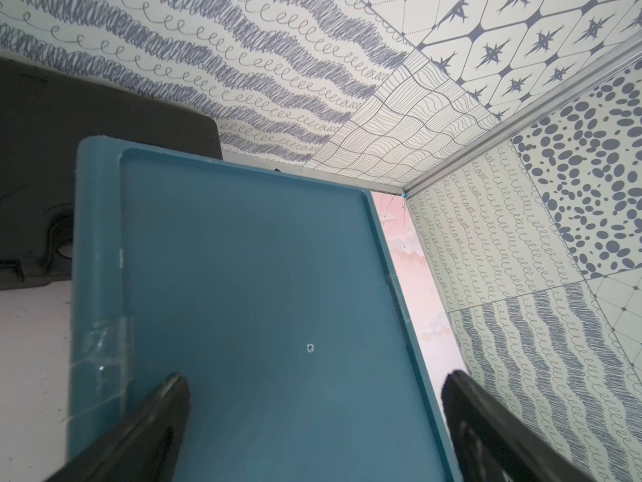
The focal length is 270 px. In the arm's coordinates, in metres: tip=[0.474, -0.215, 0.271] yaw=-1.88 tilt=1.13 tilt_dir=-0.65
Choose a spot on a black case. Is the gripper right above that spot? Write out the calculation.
Black case: pixel (15, 113)
Where the gripper would land: (271, 392)
Error right in the image ≈ -0.189 m
Error up in the image ≈ 0.201 m
Image right, in the arm's axes = (cos(yaw), sin(yaw)) = (cos(-1.88), sin(-1.88)) = (-0.304, -0.953)
Image up, in the arm's axes = (-sin(yaw), cos(yaw)) = (0.953, -0.304)
Move = error right × image right + error up × image up = -0.189 × (-0.304, -0.953) + 0.201 × (0.953, -0.304) = (0.249, 0.119) m
Target = tip + move = (0.474, -0.215) + (0.249, 0.119) = (0.723, -0.096) m
Distance to move = √(0.249² + 0.119²) = 0.276 m
Lined up (within 0.02 m)? 0.276 ≥ 0.02, so no
